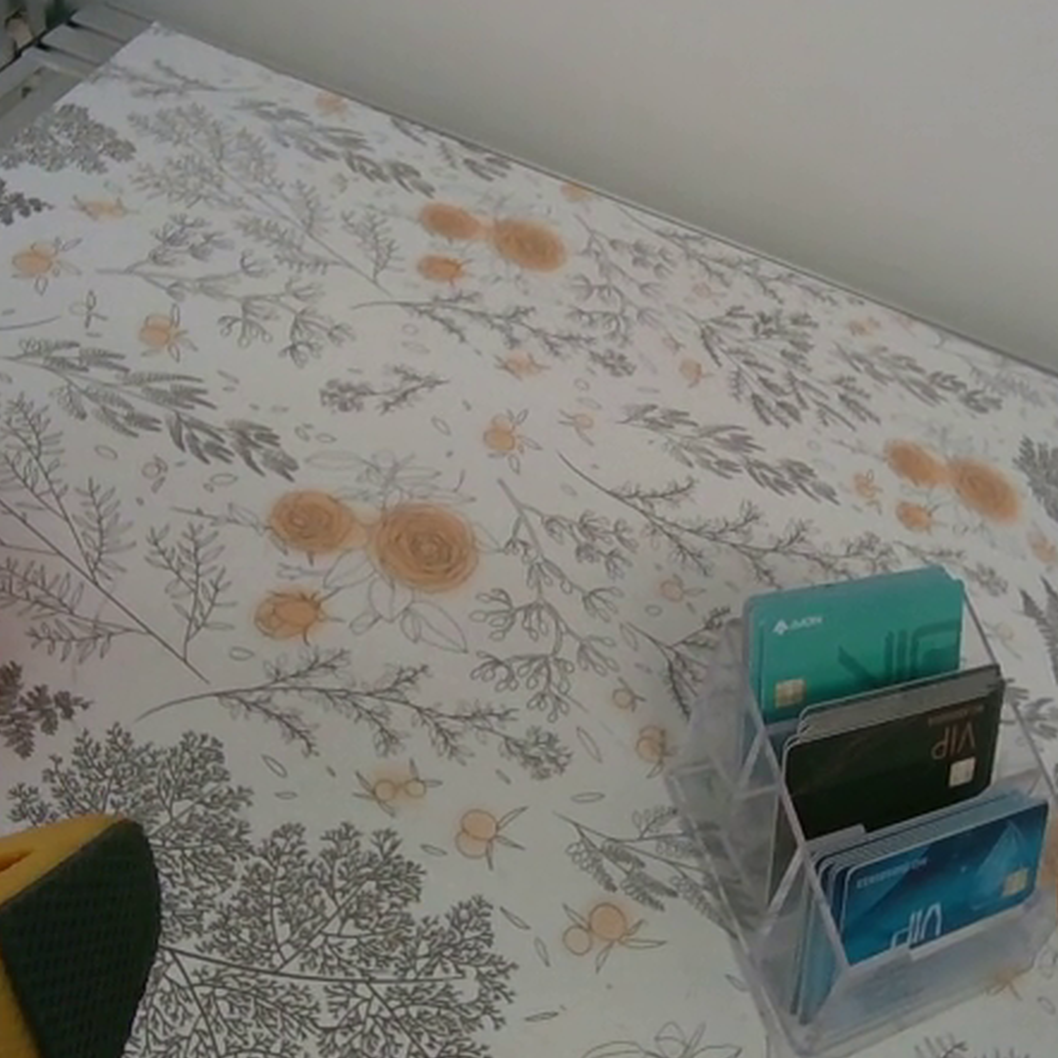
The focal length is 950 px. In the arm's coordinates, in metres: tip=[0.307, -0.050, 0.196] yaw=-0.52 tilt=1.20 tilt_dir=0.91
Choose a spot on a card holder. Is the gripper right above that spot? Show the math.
Card holder: at (726, 771)
Where the gripper would land: below the picture
Gap right in the picture ≈ 0.093 m
Gap up in the picture ≈ 0.096 m
Picture right, in the arm's axes = (cos(yaw), sin(yaw)) = (cos(-0.52), sin(-0.52)) = (0.868, -0.497)
Picture up, in the arm's axes = (-sin(yaw), cos(yaw)) = (0.497, 0.868)
Move = gap right × picture right + gap up × picture up = 0.093 × (0.868, -0.497) + 0.096 × (0.497, 0.868) = (0.128, 0.037) m
Target = tip + move = (0.307, -0.050) + (0.128, 0.037) = (0.435, -0.013) m
Distance to move = √(0.128² + 0.037²) = 0.133 m
Lined up (within 0.02 m)? 0.133 ≥ 0.02, so no
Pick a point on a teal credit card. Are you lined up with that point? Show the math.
Teal credit card: at (853, 637)
Where the gripper would land: below the picture
Gap right in the picture ≈ 0.129 m
Gap up in the picture ≈ 0.134 m
Picture right, in the arm's axes = (cos(yaw), sin(yaw)) = (cos(-0.52), sin(-0.52)) = (0.868, -0.497)
Picture up, in the arm's axes = (-sin(yaw), cos(yaw)) = (0.497, 0.868)
Move = gap right × picture right + gap up × picture up = 0.129 × (0.868, -0.497) + 0.134 × (0.497, 0.868) = (0.179, 0.052) m
Target = tip + move = (0.307, -0.050) + (0.179, 0.052) = (0.486, 0.002) m
Distance to move = √(0.179² + 0.052²) = 0.186 m
Lined up (within 0.02 m)? 0.186 ≥ 0.02, so no
